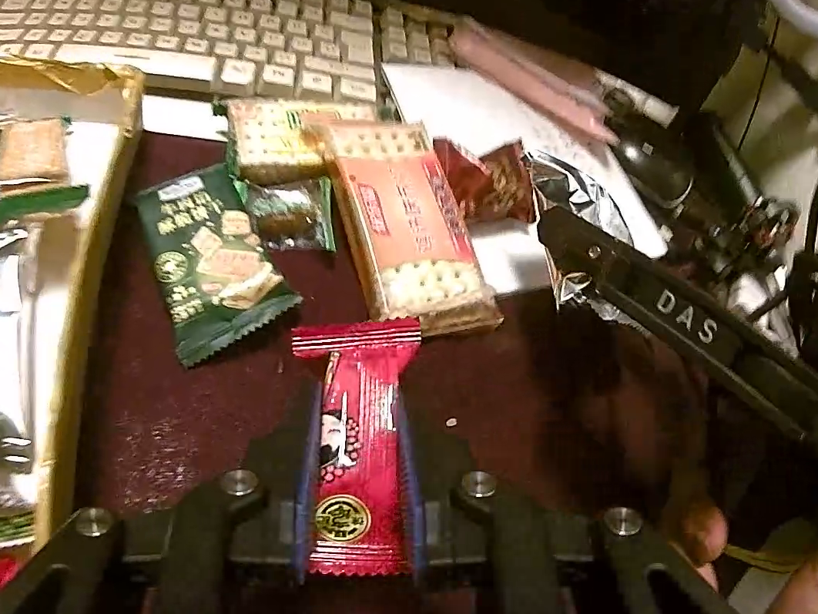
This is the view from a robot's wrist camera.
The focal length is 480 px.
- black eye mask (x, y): Not in frame
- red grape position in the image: No red grape in view
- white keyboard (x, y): (206, 26)
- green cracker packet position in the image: (213, 261)
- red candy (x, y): (357, 461)
